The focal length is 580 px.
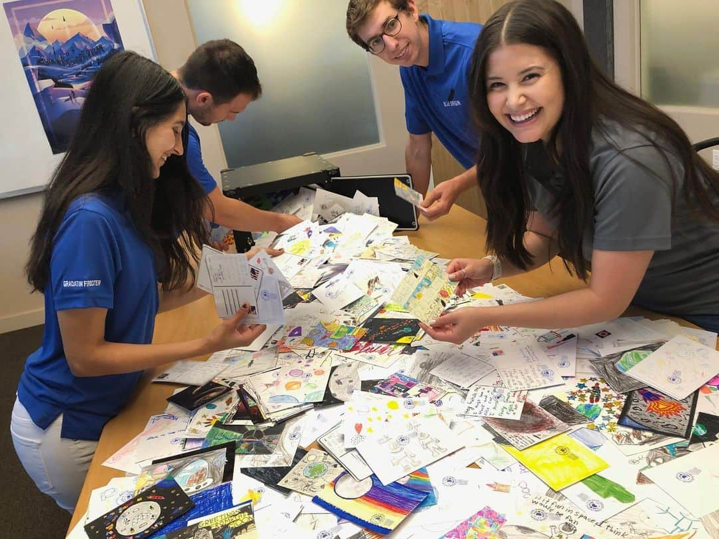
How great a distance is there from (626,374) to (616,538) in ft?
1.33

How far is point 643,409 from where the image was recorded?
1049mm

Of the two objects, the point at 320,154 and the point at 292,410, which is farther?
the point at 320,154

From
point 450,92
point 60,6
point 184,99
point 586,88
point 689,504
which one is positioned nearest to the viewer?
point 689,504

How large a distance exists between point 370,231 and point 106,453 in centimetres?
118

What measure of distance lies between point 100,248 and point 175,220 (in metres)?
0.36

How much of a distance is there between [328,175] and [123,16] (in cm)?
198

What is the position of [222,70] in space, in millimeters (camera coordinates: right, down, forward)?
(-475, -688, 2002)

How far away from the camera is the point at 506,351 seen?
1.30m

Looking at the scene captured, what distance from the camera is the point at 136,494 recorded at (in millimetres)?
1049

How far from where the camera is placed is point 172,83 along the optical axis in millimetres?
1283

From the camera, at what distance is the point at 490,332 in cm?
139

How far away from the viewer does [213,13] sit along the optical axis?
338 centimetres

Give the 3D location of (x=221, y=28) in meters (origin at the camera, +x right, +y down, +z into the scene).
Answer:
(-0.81, -1.42, 3.41)

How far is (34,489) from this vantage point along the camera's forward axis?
236 cm

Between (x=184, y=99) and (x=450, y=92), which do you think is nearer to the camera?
(x=184, y=99)

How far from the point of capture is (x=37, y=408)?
131 centimetres

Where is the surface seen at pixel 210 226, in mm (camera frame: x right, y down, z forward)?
(-603, -173, 2347)

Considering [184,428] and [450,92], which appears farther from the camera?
[450,92]

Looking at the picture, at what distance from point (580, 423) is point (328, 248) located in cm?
117

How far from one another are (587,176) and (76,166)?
108 cm

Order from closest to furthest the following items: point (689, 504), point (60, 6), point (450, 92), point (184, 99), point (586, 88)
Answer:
point (689, 504)
point (586, 88)
point (184, 99)
point (450, 92)
point (60, 6)

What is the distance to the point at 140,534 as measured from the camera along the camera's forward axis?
3.16 ft
